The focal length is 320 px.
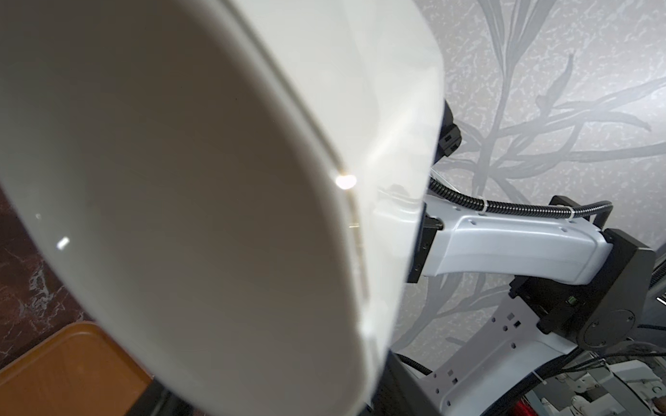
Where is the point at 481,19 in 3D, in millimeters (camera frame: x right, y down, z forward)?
(285, -346, 657)

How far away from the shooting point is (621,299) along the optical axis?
361 millimetres

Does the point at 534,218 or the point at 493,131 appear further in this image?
the point at 493,131

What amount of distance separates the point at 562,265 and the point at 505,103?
44.1cm

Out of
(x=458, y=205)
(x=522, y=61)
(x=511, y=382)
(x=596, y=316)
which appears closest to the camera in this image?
(x=458, y=205)

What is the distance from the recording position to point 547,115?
0.69 m

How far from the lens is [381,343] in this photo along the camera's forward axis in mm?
64

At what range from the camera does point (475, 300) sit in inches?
31.51

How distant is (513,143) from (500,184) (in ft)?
0.27

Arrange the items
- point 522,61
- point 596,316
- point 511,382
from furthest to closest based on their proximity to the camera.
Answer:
point 522,61 → point 511,382 → point 596,316

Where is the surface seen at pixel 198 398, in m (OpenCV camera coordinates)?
(-0.028, 0.036, 0.065)

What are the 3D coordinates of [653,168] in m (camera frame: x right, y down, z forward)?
(0.584, -0.075, 0.696)

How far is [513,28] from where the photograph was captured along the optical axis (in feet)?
2.15

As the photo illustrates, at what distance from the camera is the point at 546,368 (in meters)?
0.44

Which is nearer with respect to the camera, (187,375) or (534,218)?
(187,375)

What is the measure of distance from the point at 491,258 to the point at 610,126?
1.793ft

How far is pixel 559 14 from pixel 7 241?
3.111ft

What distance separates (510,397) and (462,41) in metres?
0.57

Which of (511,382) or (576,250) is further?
(511,382)

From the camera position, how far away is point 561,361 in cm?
41.5

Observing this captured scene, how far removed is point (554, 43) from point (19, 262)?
92.2 centimetres

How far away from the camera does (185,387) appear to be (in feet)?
0.22

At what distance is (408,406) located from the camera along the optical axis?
7.4 cm
